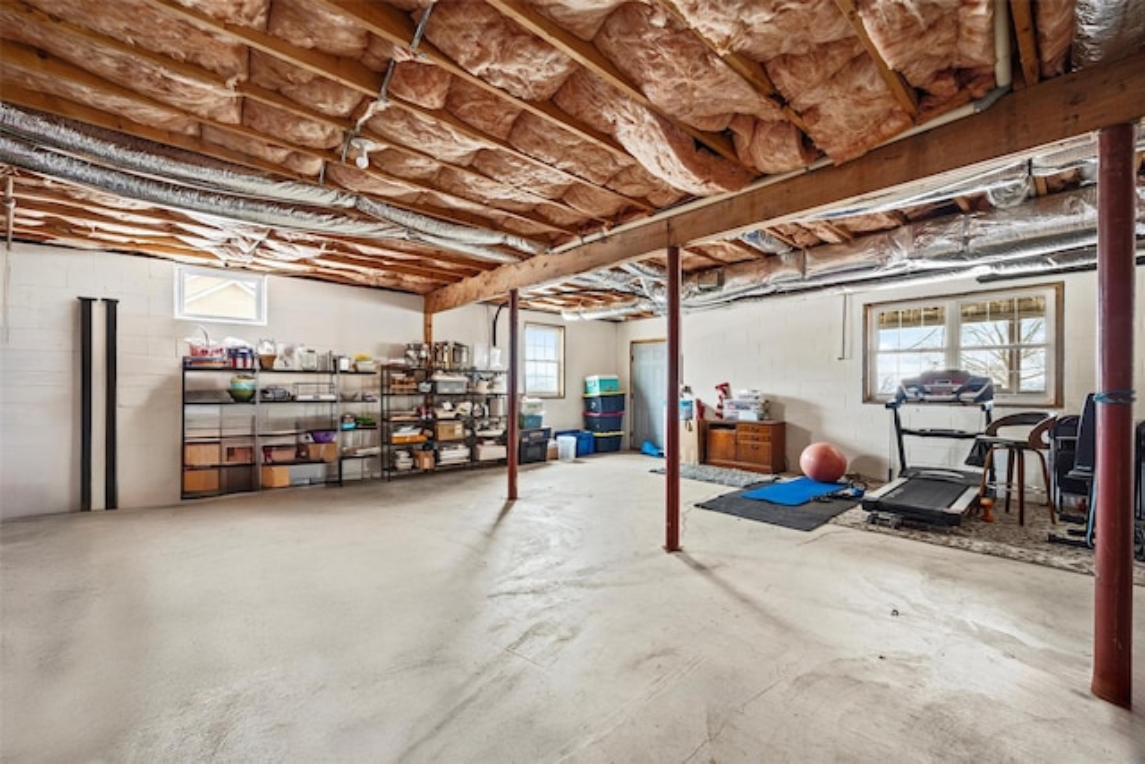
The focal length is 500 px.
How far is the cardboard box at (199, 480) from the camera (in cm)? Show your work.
Endpoints: (183, 480), (219, 480)
Actual size ≈ 38.0 cm
Size in pixels = 219 - 183 = 36 px
Depth = focal length * actual size / size in pixels = 500 * 38.0 / 36 = 527.8 cm
